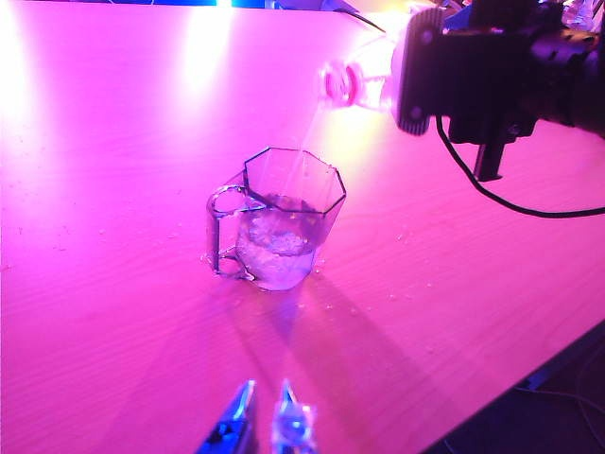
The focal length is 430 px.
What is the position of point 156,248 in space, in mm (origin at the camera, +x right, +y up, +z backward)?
(-138, -18, -385)

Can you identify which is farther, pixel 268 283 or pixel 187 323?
pixel 268 283

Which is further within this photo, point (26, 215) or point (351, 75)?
point (26, 215)

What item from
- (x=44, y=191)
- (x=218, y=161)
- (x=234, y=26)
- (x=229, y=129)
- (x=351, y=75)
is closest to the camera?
(x=351, y=75)

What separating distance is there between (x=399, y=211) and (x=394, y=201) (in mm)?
17

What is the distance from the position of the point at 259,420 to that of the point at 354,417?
2.77 inches

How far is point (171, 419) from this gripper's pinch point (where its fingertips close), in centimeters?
22.5

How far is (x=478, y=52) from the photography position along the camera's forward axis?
28.5 cm

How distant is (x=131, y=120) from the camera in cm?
51.5

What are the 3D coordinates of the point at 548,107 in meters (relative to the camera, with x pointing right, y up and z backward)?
(0.157, 0.080, -0.285)

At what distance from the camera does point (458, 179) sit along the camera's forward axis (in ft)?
1.962

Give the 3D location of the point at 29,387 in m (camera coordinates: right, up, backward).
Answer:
(-0.182, -0.103, -0.278)

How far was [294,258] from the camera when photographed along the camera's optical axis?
0.344 metres

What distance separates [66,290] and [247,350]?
14.7 centimetres

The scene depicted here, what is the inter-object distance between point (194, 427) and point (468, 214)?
40.4cm

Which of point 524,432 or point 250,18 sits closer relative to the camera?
point 250,18

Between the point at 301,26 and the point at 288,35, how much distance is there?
7.7 cm

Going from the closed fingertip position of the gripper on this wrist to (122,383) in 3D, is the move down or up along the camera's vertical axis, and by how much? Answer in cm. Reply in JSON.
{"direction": "down", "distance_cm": 6.8}

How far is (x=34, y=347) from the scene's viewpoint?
0.976ft

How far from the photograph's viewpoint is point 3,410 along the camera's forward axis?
0.868 ft

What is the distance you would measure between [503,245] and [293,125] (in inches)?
12.34

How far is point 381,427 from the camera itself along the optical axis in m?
0.315

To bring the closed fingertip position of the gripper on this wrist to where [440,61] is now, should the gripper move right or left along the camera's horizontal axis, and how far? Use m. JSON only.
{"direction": "right", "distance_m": 0.096}

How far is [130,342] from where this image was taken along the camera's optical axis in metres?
0.316

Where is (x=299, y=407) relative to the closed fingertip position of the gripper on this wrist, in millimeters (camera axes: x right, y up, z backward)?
(1, -92, -217)

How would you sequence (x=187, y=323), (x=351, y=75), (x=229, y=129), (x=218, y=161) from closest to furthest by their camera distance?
(x=351, y=75)
(x=187, y=323)
(x=218, y=161)
(x=229, y=129)

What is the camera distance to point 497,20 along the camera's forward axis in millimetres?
297
